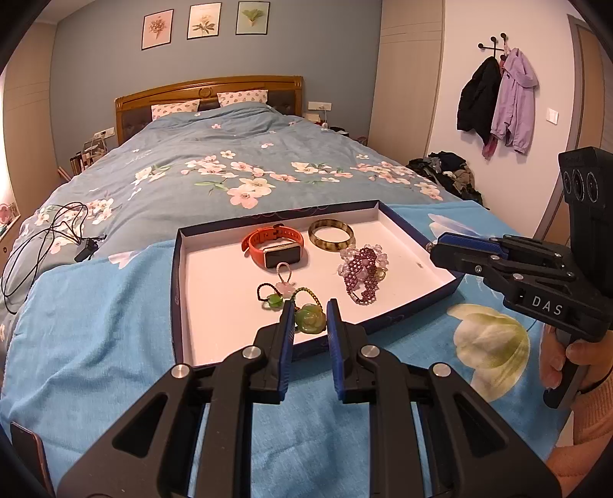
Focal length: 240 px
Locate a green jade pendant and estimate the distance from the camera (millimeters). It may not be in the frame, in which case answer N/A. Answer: column 310, row 320, 120 millimeters
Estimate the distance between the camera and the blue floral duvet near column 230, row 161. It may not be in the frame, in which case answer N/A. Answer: The depth is 757 millimeters.
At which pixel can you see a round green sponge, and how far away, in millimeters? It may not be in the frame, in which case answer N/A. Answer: N/A
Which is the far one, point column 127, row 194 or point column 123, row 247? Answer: Looks like point column 127, row 194.
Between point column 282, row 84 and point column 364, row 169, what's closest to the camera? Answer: I'd say point column 364, row 169.
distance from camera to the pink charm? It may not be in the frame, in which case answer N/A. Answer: I'd estimate 234 millimeters.
